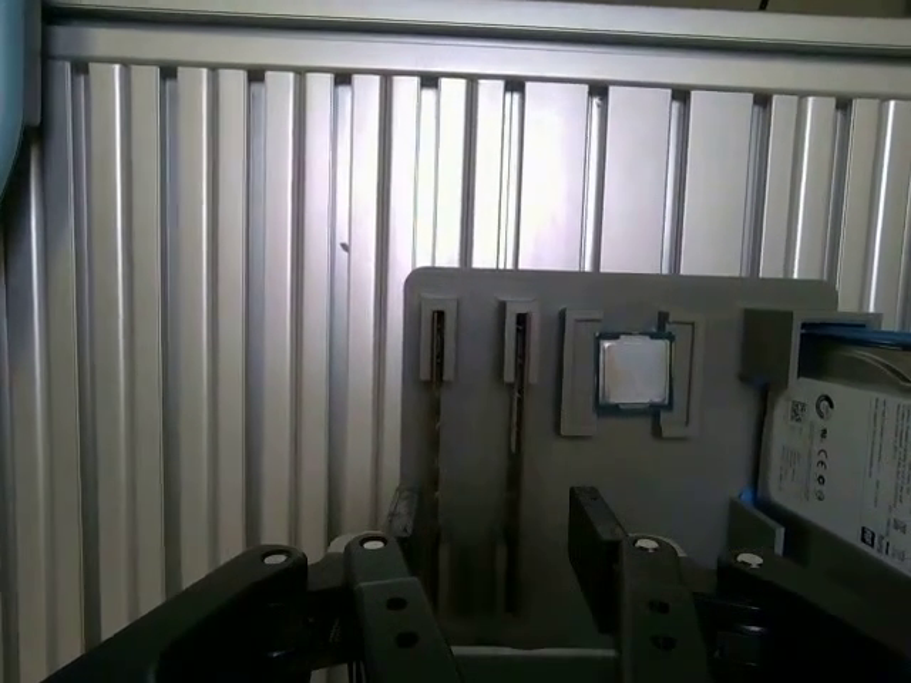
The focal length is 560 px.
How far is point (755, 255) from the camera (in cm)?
27.0
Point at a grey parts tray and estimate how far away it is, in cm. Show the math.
Position in the image: (669, 468)
Opposite edges: (402, 456), (752, 464)
Span in the image = sqrt((752 - 402)**2 + (464 - 456)**2) = 350 px
Physical span ~ 16.9 cm
Distance = focal length * physical span / span in the image = 560 * 16.9 / 350 = 27.0 cm
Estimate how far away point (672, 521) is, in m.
0.27
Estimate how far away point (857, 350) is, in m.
0.21
